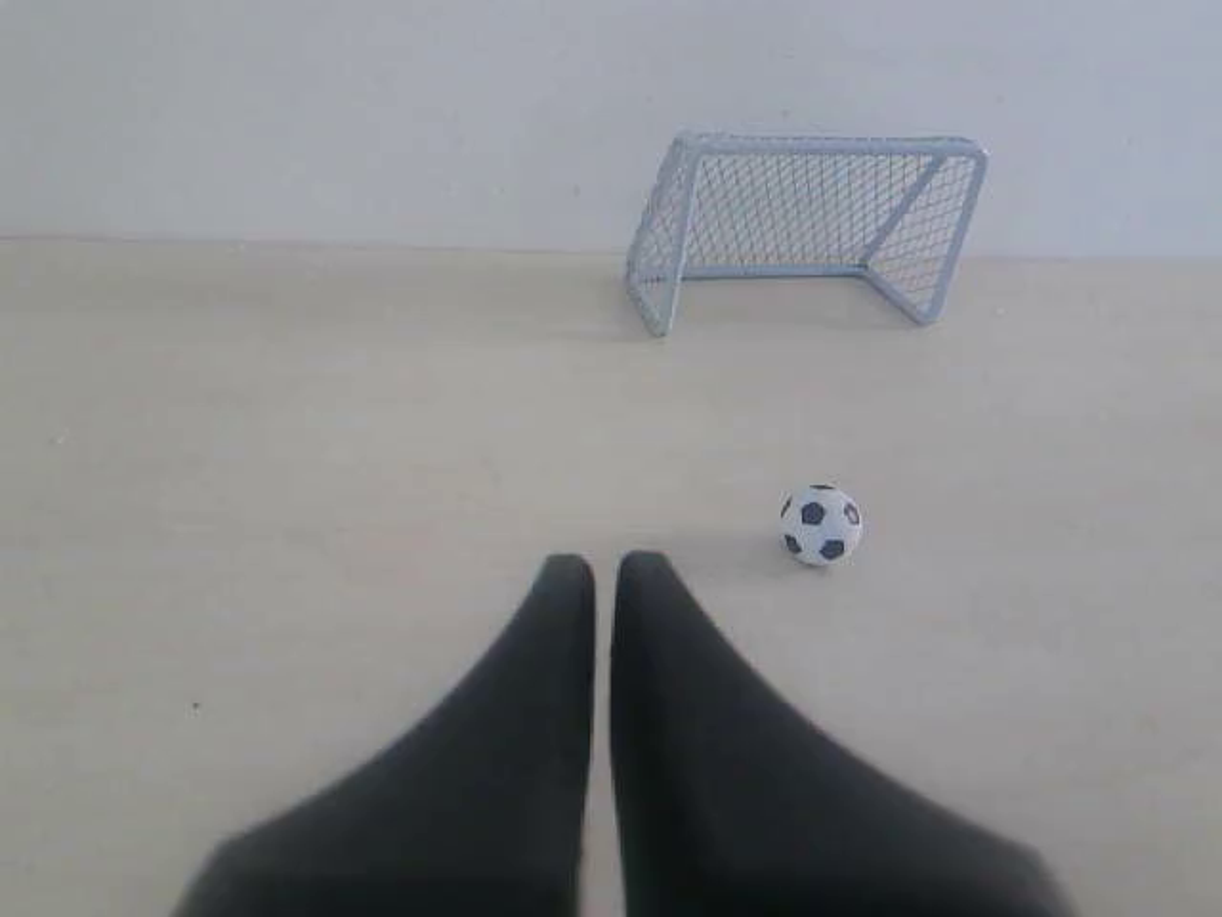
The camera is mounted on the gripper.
If you stood where the camera is, facing the same way, which way, right or left, would you turn your head to look straight at the goal?
right
If the items were listed from top to bottom as they appear in the image, would the soccer ball come before the goal?
no
Which would a tape measure from the camera show a smaller reading for, the soccer ball or the goal?
the soccer ball
Is there more horizontal room between the goal and the right edge of the photo than between it and the left edge?
no
